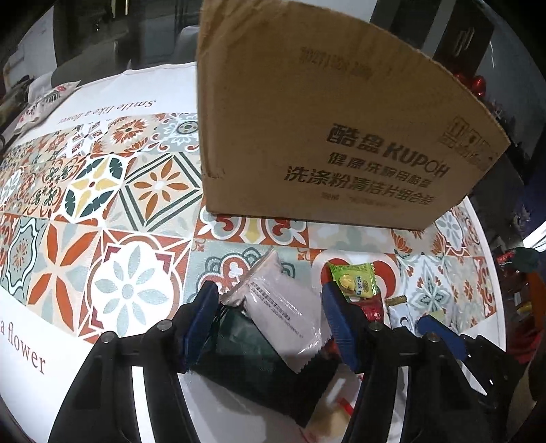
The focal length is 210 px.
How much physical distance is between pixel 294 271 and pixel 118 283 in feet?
0.45

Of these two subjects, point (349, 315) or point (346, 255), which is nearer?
point (349, 315)

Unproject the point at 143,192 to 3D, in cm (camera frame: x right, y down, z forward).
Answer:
(-12.0, -3.7, 16.9)

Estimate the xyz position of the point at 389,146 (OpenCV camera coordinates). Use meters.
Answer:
(0.069, -0.050, 0.100)

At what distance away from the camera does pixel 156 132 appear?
0.22 meters

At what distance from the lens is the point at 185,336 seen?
2.82 inches

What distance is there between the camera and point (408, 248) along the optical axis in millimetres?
187

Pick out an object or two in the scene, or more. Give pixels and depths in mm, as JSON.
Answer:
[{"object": "green candy packet", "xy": [355, 281], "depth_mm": 145}, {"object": "dark green packet", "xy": [252, 365], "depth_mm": 108}, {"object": "cardboard box", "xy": [334, 136], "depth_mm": 98}, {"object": "silver-white packet", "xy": [283, 306], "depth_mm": 114}, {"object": "patterned tablecloth", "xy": [102, 211], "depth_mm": 151}]

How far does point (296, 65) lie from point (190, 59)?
56.8 cm

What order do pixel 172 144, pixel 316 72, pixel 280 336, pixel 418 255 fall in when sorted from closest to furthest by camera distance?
pixel 316 72 → pixel 280 336 → pixel 418 255 → pixel 172 144

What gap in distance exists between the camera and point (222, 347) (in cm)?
11.2

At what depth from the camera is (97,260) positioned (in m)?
0.13

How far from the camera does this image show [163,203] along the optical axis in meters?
0.17

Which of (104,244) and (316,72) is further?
(104,244)

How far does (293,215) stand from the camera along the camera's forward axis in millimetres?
168

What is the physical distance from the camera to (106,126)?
8.50 inches

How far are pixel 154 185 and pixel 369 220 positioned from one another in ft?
0.67

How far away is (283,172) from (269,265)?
5.7 cm
